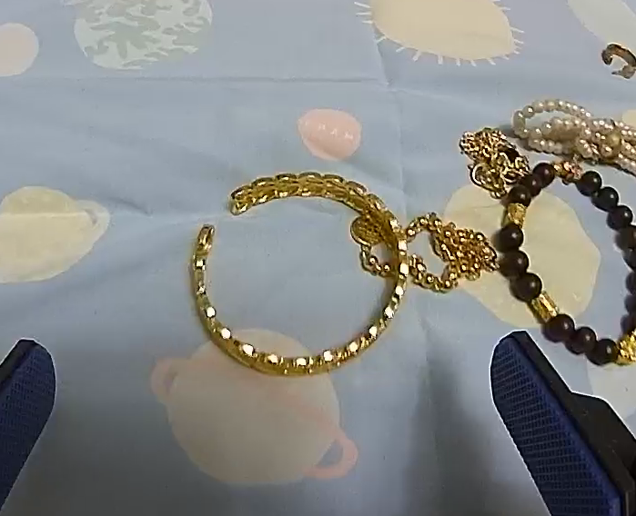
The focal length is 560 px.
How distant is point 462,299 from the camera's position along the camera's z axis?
0.156 meters

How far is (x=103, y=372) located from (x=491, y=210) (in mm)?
122

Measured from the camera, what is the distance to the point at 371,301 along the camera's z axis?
0.502 feet

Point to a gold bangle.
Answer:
[302, 276]

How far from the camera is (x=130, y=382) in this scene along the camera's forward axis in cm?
13.4

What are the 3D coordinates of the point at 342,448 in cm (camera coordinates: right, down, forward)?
(0.6, 4.7, 13.4)

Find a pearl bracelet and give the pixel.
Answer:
[584,135]

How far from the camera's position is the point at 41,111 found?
16.6 cm

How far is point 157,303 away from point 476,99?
0.424ft

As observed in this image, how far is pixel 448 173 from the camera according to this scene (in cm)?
17.5

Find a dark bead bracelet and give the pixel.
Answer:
[580,267]

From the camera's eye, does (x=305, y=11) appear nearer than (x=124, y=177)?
No

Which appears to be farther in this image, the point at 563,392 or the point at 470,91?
the point at 470,91

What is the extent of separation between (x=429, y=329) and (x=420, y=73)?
0.096 metres

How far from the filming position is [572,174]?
179mm

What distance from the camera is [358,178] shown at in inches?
6.66

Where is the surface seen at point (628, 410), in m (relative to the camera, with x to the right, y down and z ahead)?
(0.092, 0.047, 0.146)

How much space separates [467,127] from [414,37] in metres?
0.045

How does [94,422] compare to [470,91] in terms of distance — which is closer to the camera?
[94,422]

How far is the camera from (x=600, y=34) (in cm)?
22.2
